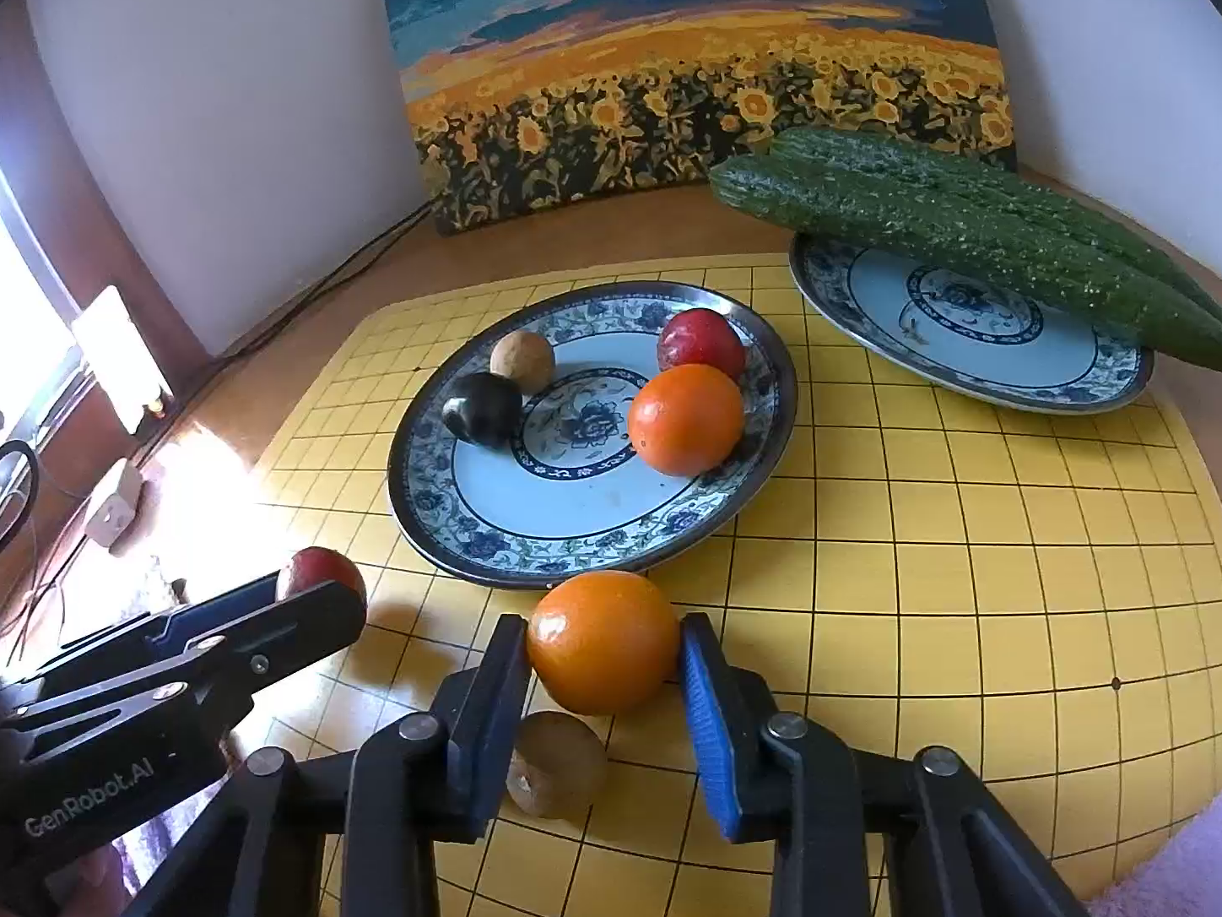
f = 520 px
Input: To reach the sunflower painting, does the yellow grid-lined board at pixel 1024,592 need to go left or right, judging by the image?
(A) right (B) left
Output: B
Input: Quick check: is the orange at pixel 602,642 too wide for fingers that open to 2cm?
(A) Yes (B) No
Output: A
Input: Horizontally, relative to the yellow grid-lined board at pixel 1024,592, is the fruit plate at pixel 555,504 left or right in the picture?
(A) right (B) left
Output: B
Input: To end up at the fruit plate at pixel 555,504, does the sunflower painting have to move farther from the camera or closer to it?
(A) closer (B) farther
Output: A
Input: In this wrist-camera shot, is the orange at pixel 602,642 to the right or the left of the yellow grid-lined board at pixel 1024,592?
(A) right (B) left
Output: B
